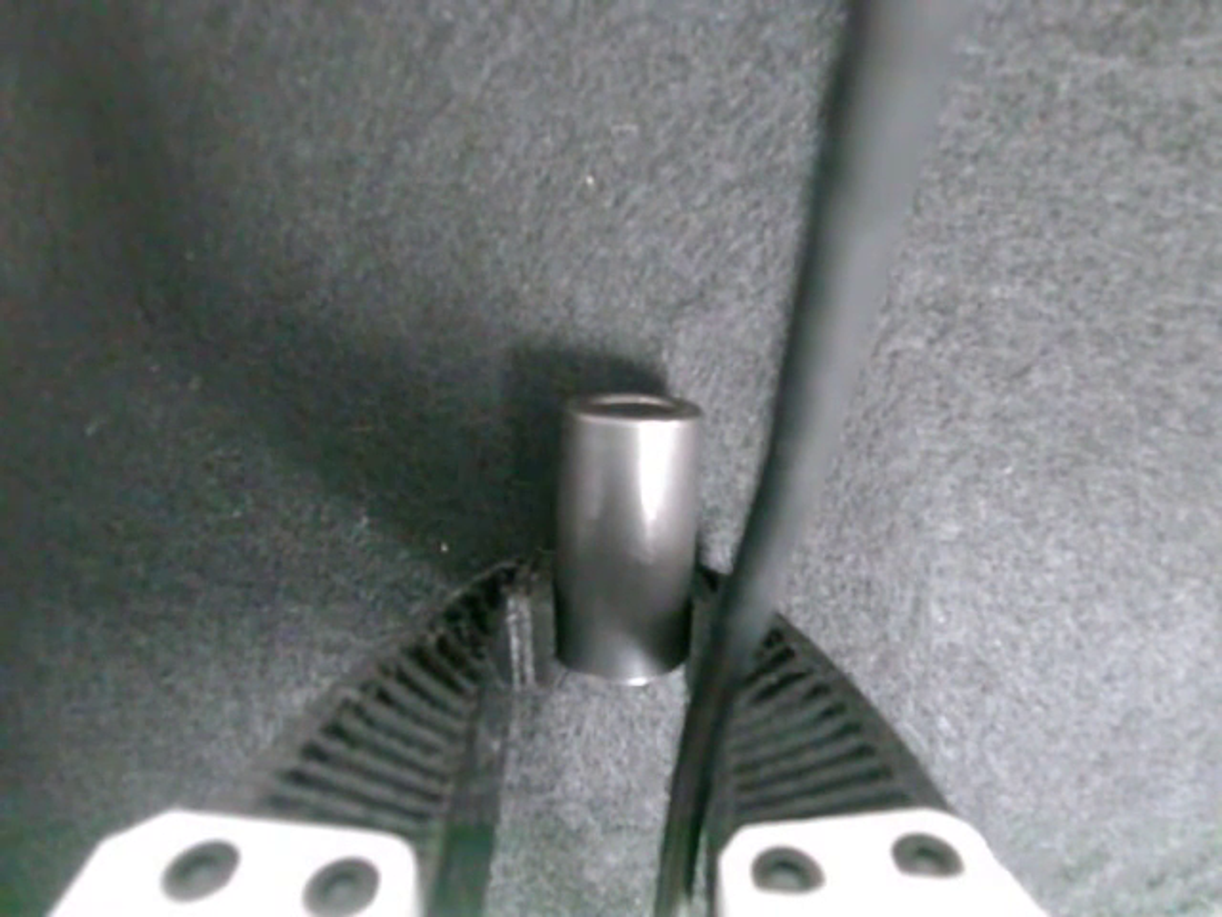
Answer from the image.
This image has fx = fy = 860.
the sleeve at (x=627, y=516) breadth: 2 centimetres
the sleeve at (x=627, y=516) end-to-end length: 4 centimetres
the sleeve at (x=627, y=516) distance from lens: 13 centimetres
